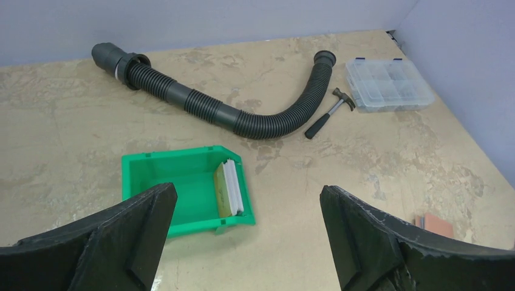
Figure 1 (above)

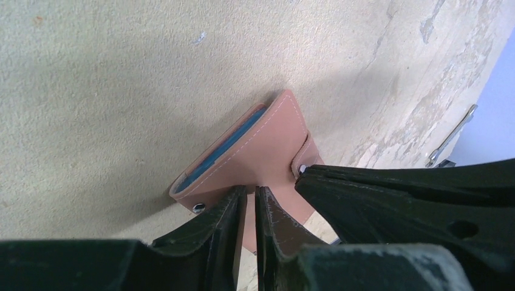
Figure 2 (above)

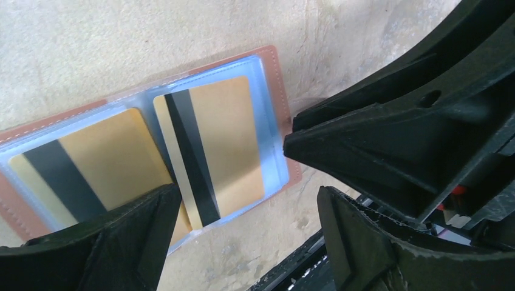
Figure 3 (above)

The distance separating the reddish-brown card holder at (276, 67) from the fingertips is 3.4in.
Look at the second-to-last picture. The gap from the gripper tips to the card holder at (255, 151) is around 0.9in.
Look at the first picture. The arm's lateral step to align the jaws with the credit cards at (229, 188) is 1.6in to the left.
